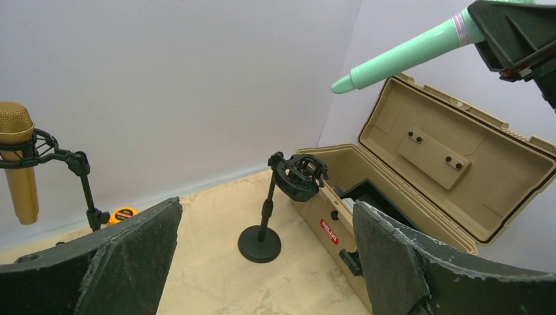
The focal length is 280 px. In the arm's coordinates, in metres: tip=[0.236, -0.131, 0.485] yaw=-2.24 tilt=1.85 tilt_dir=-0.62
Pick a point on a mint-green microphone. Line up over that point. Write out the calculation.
Mint-green microphone: at (456, 33)
Where the gripper would land: below the image
Offset right in the image ≈ 0.184 m
Offset up in the image ≈ 0.212 m
Image right, in the arm's axes = (cos(yaw), sin(yaw)) = (cos(-2.24), sin(-2.24)) = (-0.620, -0.784)
Image up, in the arm's axes = (-sin(yaw), cos(yaw)) = (0.784, -0.620)
Move = offset right · image right + offset up · image up = 0.184 · (-0.620, -0.784) + 0.212 · (0.784, -0.620) = (0.052, -0.276) m
New position = tip + move = (0.236, -0.131) + (0.052, -0.276) = (0.288, -0.407) m
Length of the move = √(0.052² + (-0.276)²) = 0.281 m
Lined up already (within 0.02 m)? 0.281 ≥ 0.02, so no
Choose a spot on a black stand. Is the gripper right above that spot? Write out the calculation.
Black stand: at (76, 160)
Where the gripper would land: below the image
Offset right in the image ≈ -0.280 m
Offset up in the image ≈ 0.253 m
Image right, in the arm's axes = (cos(yaw), sin(yaw)) = (cos(-2.24), sin(-2.24)) = (-0.620, -0.784)
Image up, in the arm's axes = (-sin(yaw), cos(yaw)) = (0.784, -0.620)
Move = offset right · image right + offset up · image up = -0.280 · (-0.620, -0.784) + 0.253 · (0.784, -0.620) = (0.372, 0.063) m
New position = tip + move = (0.236, -0.131) + (0.372, 0.063) = (0.608, -0.068) m
Length of the move = √(0.372² + 0.063²) = 0.377 m
Lined up (within 0.02 m)? 0.377 ≥ 0.02, so no
